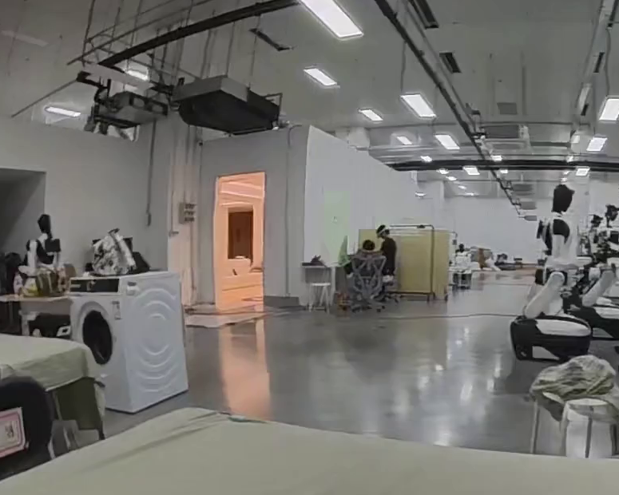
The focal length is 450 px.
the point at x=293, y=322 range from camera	639 centimetres.
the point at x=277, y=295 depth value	773 centimetres.
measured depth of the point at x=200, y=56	773 centimetres.
